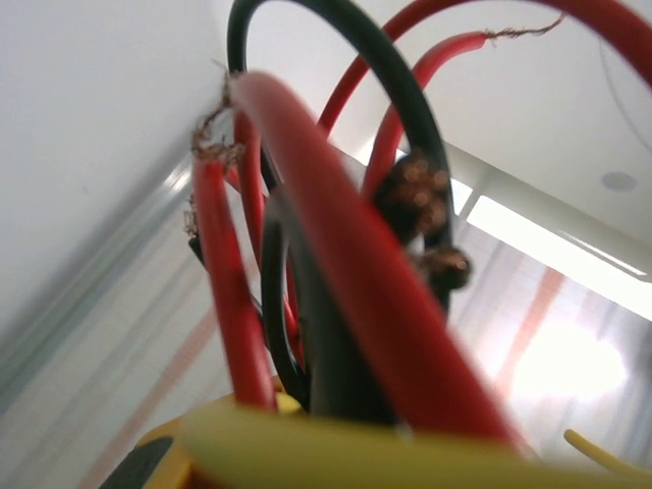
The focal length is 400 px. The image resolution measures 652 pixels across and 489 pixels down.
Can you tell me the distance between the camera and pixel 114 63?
0.663 m

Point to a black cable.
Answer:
(408, 102)

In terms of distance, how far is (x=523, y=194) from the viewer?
2.297m

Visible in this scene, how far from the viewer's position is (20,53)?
21.10 inches

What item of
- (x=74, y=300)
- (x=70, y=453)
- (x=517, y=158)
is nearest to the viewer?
(x=70, y=453)

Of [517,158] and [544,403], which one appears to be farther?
[517,158]

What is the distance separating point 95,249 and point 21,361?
0.246 meters

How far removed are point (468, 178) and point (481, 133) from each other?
38.6cm

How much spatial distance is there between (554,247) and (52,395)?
2481mm

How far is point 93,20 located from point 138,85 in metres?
0.138

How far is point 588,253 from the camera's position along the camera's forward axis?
231.4 centimetres

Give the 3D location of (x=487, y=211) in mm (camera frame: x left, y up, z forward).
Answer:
(-997, 184, 2384)

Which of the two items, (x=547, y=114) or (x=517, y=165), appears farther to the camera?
(x=517, y=165)

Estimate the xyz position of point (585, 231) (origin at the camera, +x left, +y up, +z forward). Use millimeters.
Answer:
(-1477, 57, 2206)

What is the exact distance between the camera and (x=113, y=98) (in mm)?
696

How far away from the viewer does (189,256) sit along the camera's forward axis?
828 millimetres

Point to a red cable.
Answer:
[336, 265]

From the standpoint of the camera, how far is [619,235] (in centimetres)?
215.6

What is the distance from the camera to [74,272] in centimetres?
81.7
